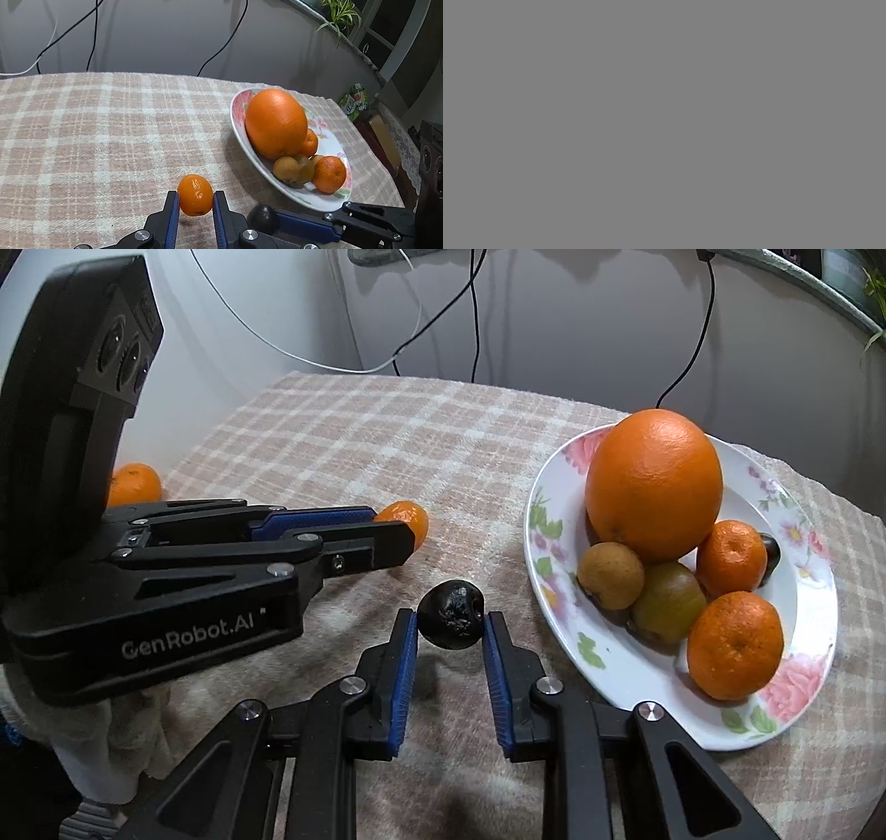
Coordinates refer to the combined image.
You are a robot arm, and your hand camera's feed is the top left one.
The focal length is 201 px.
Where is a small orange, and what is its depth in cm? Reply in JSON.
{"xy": [196, 194], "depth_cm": 12.1}
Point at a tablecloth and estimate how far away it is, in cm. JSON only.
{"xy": [69, 141], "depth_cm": 15.2}
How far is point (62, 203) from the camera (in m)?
0.12
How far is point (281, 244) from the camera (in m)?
0.08
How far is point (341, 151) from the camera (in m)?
0.22
